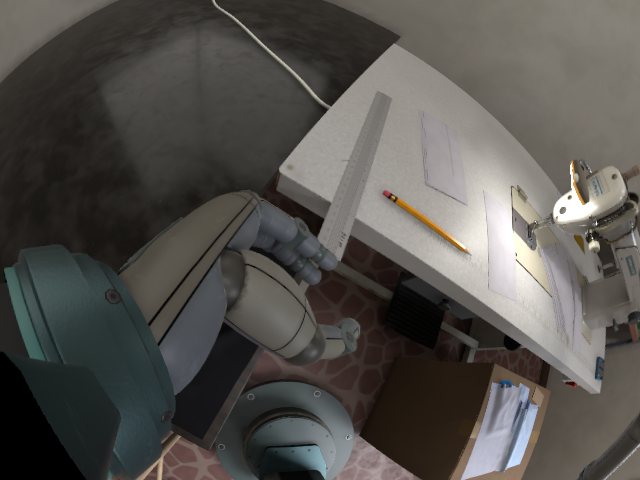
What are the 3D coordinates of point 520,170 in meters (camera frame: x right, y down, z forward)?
(0.487, -0.169, 0.462)

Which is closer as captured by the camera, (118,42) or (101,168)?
(101,168)

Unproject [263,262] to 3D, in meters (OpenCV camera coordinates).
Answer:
(-0.020, 0.008, 0.087)

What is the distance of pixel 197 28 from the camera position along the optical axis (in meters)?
0.390

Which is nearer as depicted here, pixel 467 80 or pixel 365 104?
pixel 365 104

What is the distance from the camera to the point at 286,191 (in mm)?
284

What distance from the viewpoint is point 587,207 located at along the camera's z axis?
236mm

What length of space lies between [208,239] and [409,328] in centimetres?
101.0

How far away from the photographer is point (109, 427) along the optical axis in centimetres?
1.6

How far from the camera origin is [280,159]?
1.053 feet

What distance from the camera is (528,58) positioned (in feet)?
1.583

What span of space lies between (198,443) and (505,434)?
843 millimetres

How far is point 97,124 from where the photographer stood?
0.837ft

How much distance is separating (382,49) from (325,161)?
1.786 ft

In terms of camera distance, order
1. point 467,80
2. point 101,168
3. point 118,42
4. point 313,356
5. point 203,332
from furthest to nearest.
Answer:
point 467,80, point 118,42, point 101,168, point 313,356, point 203,332

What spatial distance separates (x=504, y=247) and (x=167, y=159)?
0.514 m

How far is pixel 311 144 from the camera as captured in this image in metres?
0.284

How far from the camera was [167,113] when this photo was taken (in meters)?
0.296

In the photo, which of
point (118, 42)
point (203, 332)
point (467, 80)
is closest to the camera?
point (203, 332)

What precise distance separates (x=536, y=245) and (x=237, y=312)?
55.1 cm

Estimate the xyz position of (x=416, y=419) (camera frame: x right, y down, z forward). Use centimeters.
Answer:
(31.9, 59.3, 64.4)

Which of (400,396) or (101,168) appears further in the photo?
(400,396)

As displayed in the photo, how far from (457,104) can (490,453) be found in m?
0.946
